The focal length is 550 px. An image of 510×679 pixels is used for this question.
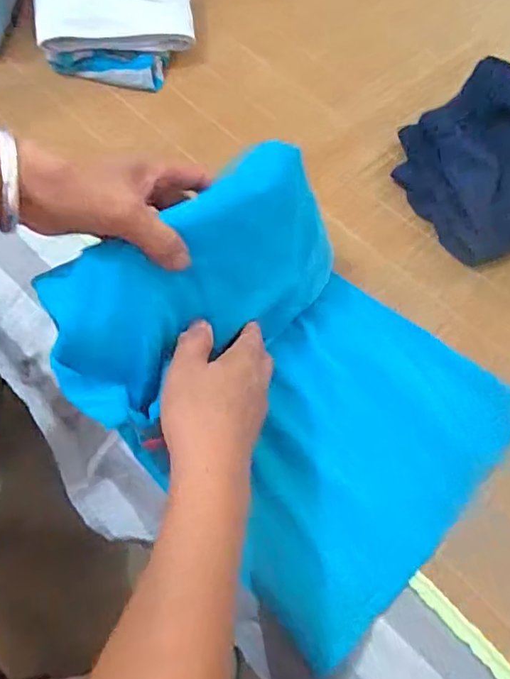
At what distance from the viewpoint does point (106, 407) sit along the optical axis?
14.31 inches

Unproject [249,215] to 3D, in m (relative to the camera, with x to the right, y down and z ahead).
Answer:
(-0.003, -0.096, 0.415)

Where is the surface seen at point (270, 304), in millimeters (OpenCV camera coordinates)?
(14, -31, 451)

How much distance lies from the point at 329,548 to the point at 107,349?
0.214 m

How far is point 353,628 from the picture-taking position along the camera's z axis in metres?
0.383

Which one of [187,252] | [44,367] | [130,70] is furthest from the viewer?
[130,70]

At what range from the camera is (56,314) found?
35.8 centimetres

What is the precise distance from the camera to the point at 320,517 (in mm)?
419

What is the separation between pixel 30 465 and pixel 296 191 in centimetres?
59.6

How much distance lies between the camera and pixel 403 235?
553mm

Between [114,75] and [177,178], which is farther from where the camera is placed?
[114,75]

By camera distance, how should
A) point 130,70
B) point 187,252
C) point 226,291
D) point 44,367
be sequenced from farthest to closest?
point 130,70, point 44,367, point 226,291, point 187,252

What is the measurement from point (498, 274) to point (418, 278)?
78mm

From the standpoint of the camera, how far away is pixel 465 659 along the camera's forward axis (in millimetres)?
379

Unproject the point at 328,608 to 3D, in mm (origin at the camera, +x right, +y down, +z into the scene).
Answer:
(53, 184, 392)

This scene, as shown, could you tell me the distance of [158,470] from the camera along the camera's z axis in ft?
1.388

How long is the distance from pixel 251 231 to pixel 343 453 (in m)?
0.192

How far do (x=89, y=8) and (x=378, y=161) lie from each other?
15.36 inches

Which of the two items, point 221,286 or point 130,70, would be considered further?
point 130,70

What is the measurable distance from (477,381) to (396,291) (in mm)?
120

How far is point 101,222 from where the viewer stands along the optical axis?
33.7 cm

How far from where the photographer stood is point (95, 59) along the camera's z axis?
64.5 centimetres

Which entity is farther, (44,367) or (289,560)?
(44,367)
